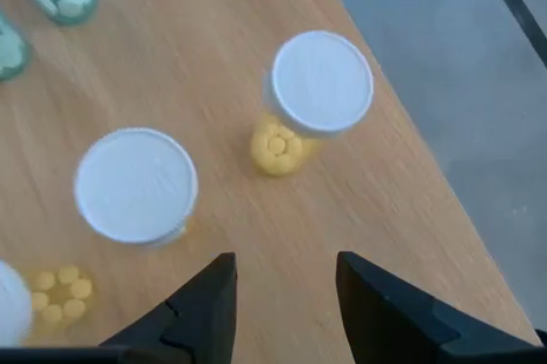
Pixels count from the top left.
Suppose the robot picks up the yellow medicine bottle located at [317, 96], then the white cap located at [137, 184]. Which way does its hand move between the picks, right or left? left
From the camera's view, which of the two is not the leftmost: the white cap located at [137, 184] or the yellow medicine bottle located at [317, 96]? the yellow medicine bottle
